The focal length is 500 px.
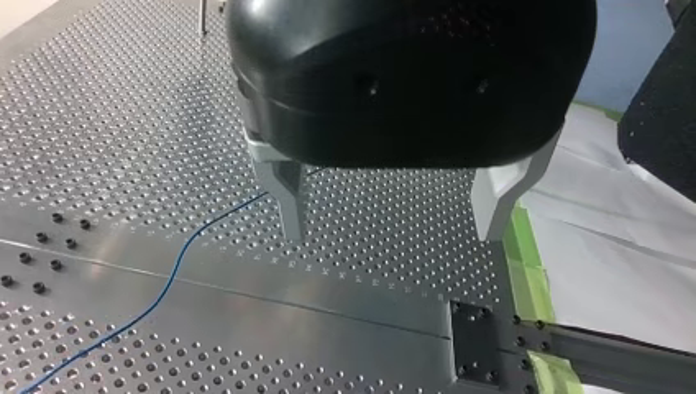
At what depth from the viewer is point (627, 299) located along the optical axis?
2.182 feet

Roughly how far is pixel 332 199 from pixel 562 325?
326 mm

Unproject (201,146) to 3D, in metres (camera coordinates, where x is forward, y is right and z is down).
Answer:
(0.687, -0.210, -0.090)

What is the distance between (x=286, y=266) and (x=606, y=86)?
97.8 centimetres

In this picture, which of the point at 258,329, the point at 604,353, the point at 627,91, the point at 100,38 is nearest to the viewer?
the point at 258,329

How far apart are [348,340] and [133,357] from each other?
203 millimetres

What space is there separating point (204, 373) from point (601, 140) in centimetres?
88.7

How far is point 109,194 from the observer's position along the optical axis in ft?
1.92

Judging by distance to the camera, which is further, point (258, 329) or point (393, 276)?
point (393, 276)

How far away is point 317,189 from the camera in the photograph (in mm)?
678

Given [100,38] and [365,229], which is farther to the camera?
[100,38]

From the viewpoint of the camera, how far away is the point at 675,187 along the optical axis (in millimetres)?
942

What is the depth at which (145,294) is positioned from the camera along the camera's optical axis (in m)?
0.50

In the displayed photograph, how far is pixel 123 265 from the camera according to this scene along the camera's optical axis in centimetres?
51.9

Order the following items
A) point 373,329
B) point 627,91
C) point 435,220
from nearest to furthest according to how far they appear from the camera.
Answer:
point 373,329, point 435,220, point 627,91

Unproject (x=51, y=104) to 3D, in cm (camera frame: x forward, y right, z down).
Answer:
(67.8, -40.9, -14.7)

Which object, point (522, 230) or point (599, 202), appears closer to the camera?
point (522, 230)

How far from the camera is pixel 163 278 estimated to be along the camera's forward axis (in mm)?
518

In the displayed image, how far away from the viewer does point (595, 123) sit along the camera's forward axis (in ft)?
3.45

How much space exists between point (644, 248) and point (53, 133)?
0.85 m

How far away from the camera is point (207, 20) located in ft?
3.17

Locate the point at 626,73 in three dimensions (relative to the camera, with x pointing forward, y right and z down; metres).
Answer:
(1.207, 0.657, -0.336)

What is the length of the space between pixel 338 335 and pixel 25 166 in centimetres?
41.8
